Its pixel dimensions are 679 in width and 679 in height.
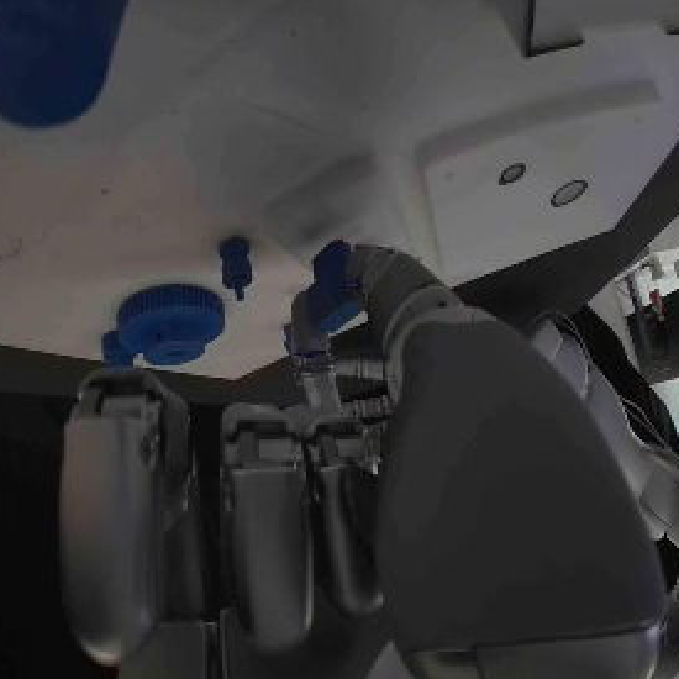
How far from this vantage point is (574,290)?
0.385 metres

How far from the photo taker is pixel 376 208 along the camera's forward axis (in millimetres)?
146

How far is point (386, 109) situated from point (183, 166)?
0.069 m

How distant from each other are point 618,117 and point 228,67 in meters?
0.151

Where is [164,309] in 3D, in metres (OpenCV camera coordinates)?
(-0.089, -0.013, 0.157)

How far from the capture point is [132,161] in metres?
0.092

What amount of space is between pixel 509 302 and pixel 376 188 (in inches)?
11.82

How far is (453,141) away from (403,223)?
0.159ft

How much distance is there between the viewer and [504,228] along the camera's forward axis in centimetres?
18.2

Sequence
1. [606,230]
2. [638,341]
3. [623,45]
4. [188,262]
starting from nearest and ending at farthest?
[623,45], [188,262], [606,230], [638,341]

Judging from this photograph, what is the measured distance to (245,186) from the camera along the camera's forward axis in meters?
0.120

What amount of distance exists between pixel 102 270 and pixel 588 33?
0.670ft

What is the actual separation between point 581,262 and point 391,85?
0.310 metres

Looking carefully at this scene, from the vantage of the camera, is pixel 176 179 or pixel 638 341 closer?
pixel 176 179

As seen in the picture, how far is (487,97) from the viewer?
0.330 feet

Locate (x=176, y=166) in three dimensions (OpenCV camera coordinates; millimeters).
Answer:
(-56, -47, 101)

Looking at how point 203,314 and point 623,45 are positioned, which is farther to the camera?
point 203,314

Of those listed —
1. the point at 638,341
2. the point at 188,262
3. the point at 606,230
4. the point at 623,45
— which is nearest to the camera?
the point at 623,45

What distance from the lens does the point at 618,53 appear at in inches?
3.01

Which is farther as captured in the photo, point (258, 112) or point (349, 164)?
point (349, 164)

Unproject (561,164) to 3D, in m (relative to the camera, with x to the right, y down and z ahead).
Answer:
(0.103, -0.070, 0.128)

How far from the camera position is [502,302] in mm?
356

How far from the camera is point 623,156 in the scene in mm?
125
